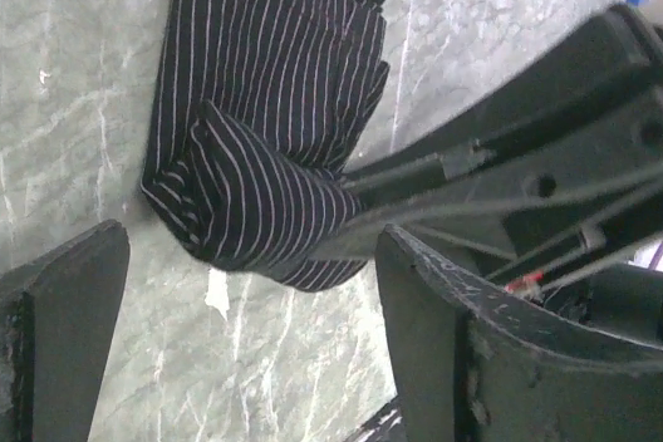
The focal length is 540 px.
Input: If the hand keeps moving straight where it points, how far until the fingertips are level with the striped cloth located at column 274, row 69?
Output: 82 millimeters
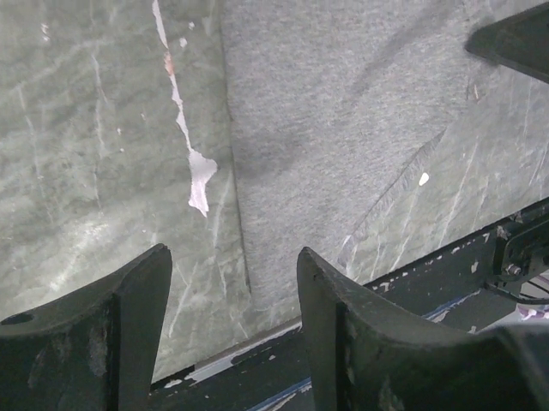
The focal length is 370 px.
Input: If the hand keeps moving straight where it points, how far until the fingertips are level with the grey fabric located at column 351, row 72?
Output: 123 millimeters
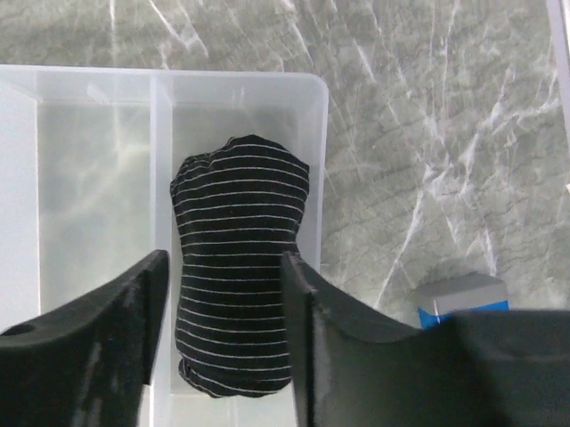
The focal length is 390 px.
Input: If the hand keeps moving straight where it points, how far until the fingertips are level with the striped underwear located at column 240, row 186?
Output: 34 millimeters
